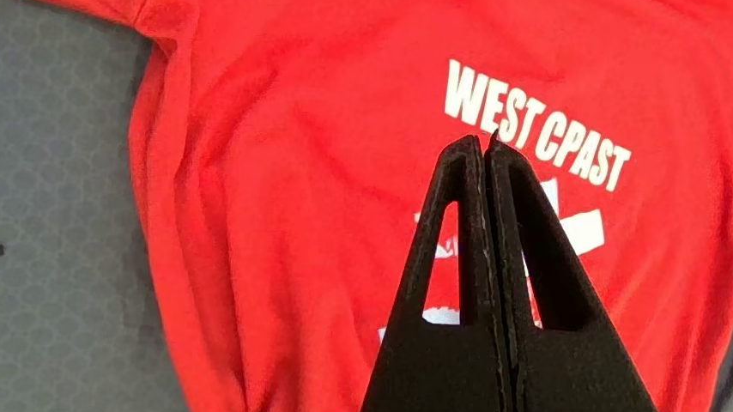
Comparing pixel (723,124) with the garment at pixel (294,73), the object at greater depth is pixel (723,124).
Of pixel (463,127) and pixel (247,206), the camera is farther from pixel (463,127).
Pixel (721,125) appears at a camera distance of 13.2 inches.
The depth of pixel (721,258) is 13.5 inches.
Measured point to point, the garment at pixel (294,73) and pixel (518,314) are 6.0 inches apart.
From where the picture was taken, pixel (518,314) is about 3.3 inches away.
